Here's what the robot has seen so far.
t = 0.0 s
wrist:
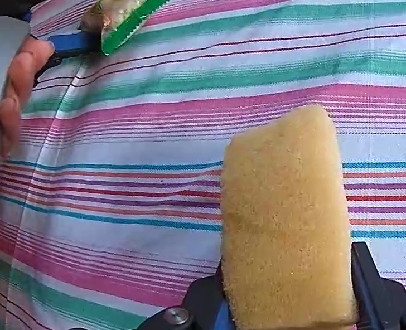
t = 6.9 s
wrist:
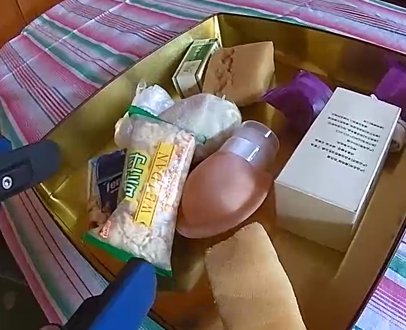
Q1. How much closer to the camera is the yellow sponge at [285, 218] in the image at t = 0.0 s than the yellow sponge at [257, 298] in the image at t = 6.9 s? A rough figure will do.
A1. 63 millimetres

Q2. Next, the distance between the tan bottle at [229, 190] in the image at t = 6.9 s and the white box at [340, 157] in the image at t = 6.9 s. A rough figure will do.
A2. 70 millimetres

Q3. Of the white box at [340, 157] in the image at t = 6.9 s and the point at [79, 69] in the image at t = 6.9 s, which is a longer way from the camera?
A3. The point at [79, 69] in the image at t = 6.9 s

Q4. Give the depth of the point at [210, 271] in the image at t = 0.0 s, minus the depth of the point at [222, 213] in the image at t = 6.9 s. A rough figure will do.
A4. -59 millimetres

